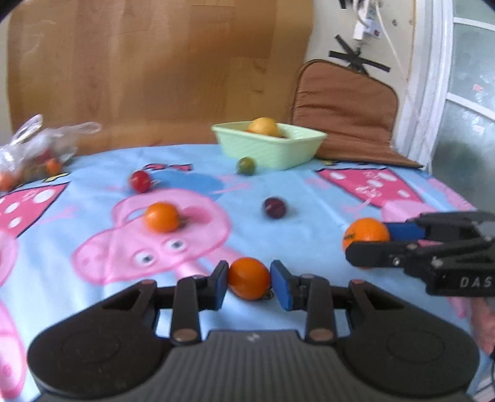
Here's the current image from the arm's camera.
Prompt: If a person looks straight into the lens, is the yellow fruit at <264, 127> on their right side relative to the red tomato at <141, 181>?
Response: no

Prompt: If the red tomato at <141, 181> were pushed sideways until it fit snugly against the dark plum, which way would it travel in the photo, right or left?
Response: right

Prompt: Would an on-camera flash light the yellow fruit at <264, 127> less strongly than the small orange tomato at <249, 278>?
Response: yes

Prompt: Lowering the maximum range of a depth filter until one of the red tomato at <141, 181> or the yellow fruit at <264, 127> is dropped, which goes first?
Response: the yellow fruit

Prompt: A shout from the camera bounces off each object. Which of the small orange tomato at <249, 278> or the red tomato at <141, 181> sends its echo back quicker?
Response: the small orange tomato

